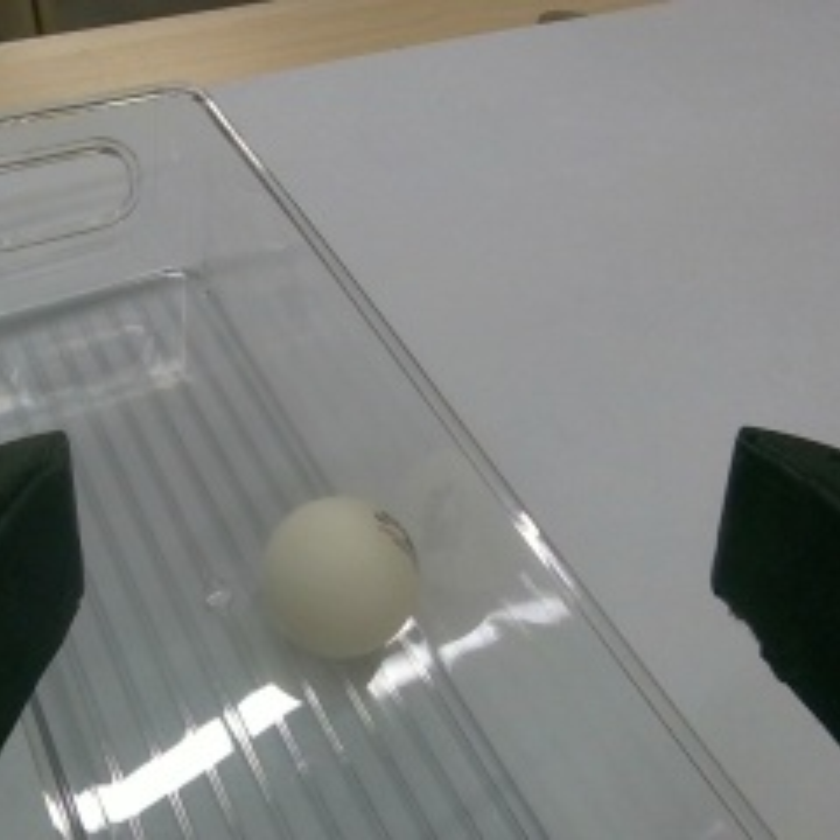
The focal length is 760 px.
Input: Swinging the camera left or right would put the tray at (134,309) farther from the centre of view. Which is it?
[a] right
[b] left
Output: a
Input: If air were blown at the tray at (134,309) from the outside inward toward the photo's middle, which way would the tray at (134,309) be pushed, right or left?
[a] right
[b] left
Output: a
